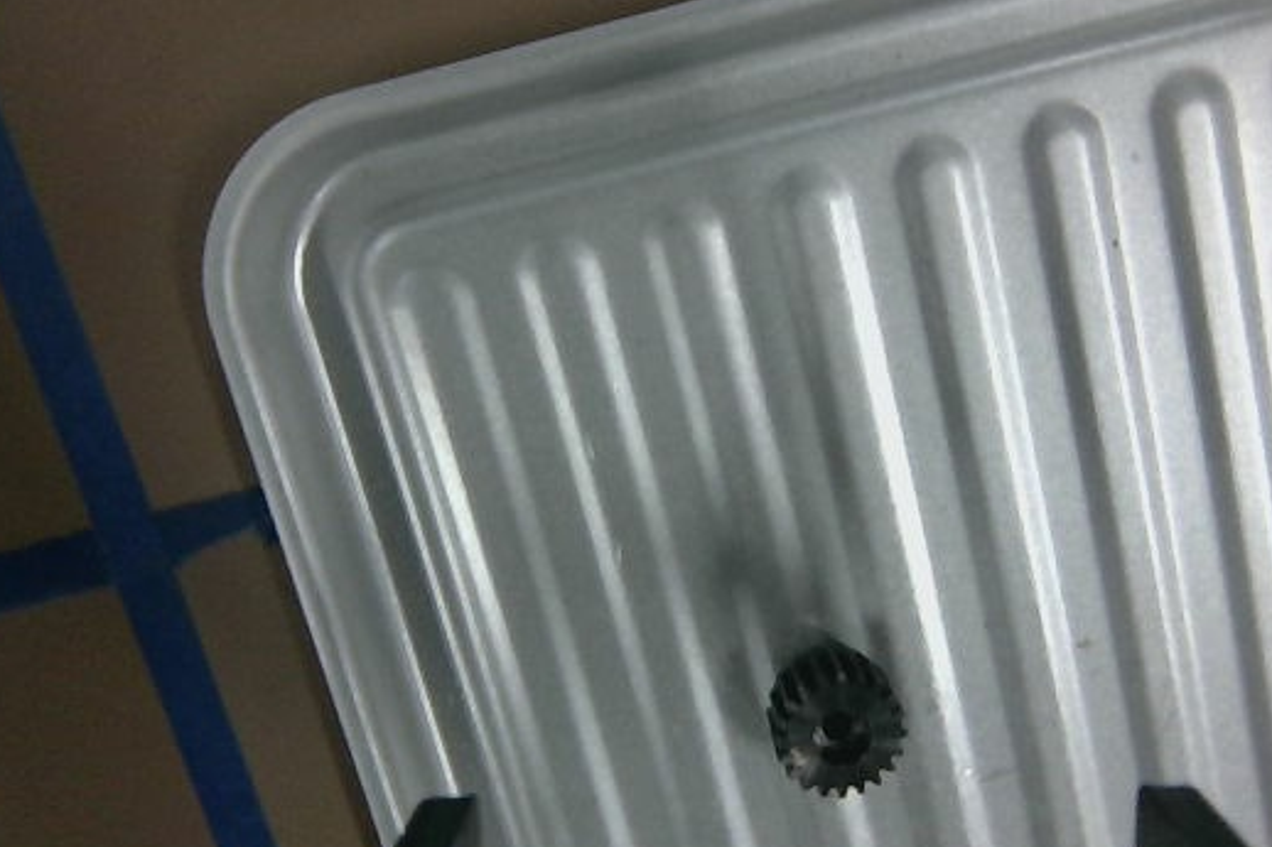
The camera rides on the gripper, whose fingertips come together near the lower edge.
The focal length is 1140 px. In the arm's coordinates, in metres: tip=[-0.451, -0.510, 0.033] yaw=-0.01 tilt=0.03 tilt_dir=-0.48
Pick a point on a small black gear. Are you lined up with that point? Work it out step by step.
Small black gear: at (836, 713)
Going straight down, the gripper lands at: (788, 761)
Offset right in the picture ≈ 0.008 m
Offset up in the picture ≈ 0.006 m
Picture right, in the arm's axes = (cos(yaw), sin(yaw)) = (cos(-0.01), sin(-0.01)) = (1.000, -0.010)
Picture up, in the arm's axes = (-sin(yaw), cos(yaw)) = (0.010, 1.000)
Move = offset right × picture right + offset up × picture up = 0.008 × (1.000, -0.010) + 0.006 × (0.010, 1.000) = (0.008, 0.006) m
Goal = tip + move = (-0.451, -0.510) + (0.008, 0.006) = (-0.443, -0.504) m
Distance to move = √(0.008² + 0.006²) = 0.010 m
Lined up (within 0.02 m)? 0.010 < 0.02, so yes
